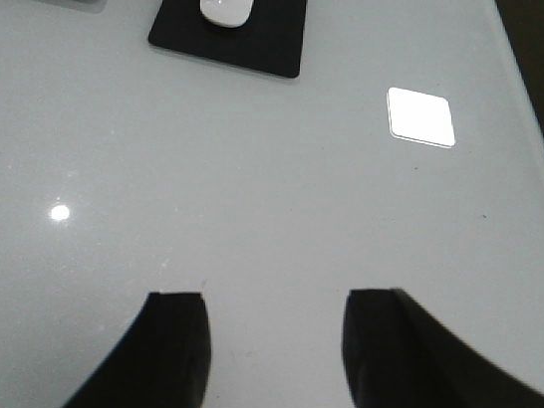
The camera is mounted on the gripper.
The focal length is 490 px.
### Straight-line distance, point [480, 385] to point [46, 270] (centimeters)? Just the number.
34.0

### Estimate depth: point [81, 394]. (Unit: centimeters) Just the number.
8.0

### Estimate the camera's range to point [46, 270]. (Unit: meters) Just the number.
0.355

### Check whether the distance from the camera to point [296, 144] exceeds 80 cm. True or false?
False

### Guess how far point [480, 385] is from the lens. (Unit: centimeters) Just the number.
7.8

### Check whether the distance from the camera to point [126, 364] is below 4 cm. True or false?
False

